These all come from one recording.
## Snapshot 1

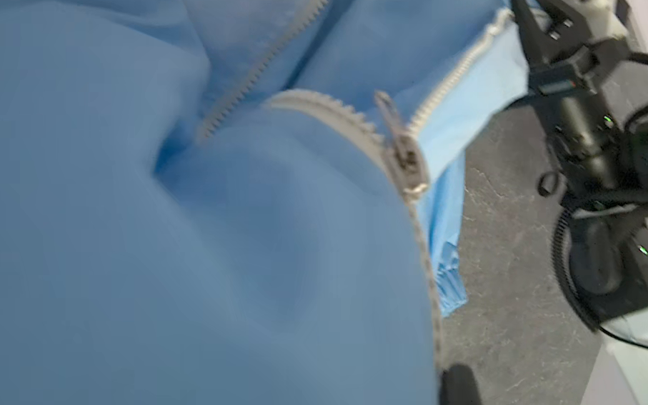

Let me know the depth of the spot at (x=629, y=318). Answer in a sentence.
The camera is separated from the spot at (x=629, y=318) by 327 millimeters.

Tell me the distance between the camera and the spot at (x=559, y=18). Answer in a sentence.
Measured from the camera, the spot at (x=559, y=18) is 315 millimeters away.

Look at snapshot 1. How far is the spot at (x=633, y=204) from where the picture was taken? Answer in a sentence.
The range from the camera to the spot at (x=633, y=204) is 320 millimeters.

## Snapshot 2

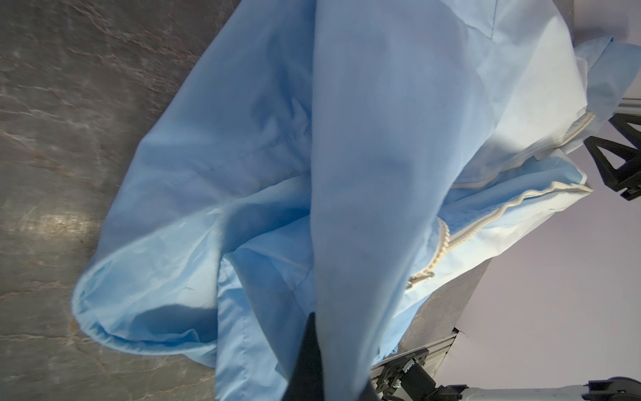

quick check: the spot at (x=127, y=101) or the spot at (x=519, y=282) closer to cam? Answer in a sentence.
Looking at the spot at (x=127, y=101) and the spot at (x=519, y=282), what sits nearer the lens is the spot at (x=127, y=101).

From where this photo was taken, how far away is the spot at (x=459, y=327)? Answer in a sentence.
The range from the camera to the spot at (x=459, y=327) is 738 millimeters.

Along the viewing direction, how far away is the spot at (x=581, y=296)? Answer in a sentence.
The spot at (x=581, y=296) has a depth from the camera of 548 millimeters.

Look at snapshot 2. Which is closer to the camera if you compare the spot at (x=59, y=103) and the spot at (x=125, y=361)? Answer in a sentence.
Of the spot at (x=59, y=103) and the spot at (x=125, y=361), the one in front from the camera's view is the spot at (x=59, y=103).

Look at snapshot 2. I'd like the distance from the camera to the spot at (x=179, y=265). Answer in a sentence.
The range from the camera to the spot at (x=179, y=265) is 145 millimeters.

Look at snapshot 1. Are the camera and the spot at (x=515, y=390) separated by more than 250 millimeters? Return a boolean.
true

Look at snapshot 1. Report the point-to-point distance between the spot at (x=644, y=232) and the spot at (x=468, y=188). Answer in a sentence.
Measured in 3D, the distance from the spot at (x=644, y=232) to the spot at (x=468, y=188) is 162 millimeters.

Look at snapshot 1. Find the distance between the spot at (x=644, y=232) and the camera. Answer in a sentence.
The spot at (x=644, y=232) appears at a camera distance of 325 millimeters.

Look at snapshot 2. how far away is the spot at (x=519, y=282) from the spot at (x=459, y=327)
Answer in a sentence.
Measured in 3D, the distance from the spot at (x=459, y=327) to the spot at (x=519, y=282) is 234 millimeters.

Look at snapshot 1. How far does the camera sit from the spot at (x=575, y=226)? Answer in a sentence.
Seen from the camera, the spot at (x=575, y=226) lies at a depth of 348 millimeters.

